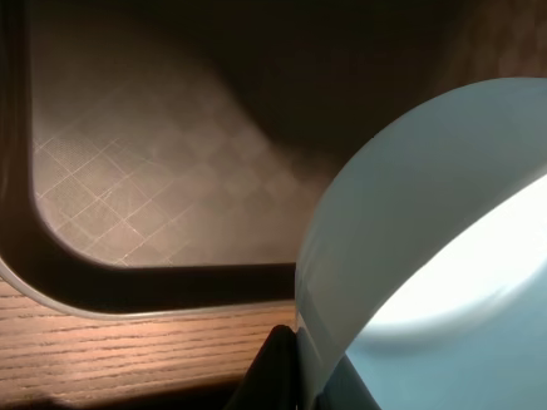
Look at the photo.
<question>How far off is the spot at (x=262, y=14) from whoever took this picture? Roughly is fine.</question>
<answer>14 cm</answer>
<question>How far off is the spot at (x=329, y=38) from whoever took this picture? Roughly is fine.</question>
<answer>15 cm</answer>
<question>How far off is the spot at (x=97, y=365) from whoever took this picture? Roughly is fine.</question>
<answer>19 cm</answer>
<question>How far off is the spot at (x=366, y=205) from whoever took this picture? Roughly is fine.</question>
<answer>8 cm</answer>
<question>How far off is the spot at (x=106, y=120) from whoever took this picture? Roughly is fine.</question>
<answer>14 cm</answer>
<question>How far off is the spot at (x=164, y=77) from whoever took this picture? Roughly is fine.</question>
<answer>14 cm</answer>
